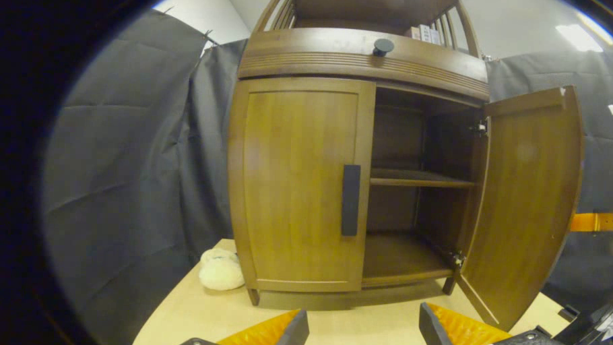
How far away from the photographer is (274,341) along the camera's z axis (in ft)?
0.265

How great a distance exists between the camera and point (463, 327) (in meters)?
0.063

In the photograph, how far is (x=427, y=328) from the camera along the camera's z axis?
0.267 ft

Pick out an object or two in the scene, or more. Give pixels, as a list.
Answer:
- wooden shoe cabinet (356, 62)
- round knob (383, 46)
- black bar handle (350, 200)

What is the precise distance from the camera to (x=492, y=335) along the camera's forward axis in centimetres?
4.6

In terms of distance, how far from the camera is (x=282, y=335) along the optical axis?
0.284 ft

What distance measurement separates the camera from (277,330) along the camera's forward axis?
0.301ft
